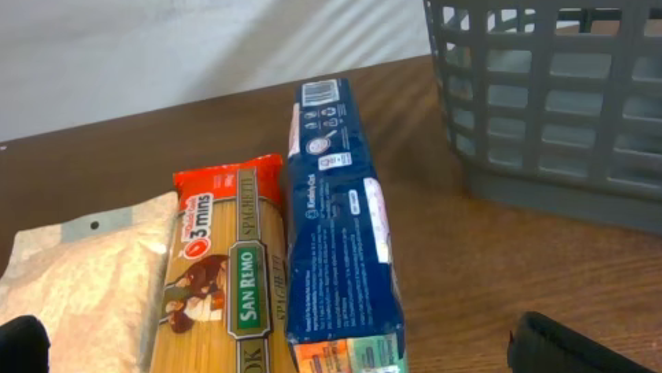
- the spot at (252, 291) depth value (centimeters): 27.3
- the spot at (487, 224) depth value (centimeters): 33.1
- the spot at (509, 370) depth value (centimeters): 24.1
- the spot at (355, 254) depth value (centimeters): 22.2
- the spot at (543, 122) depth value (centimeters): 27.4
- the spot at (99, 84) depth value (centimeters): 58.1
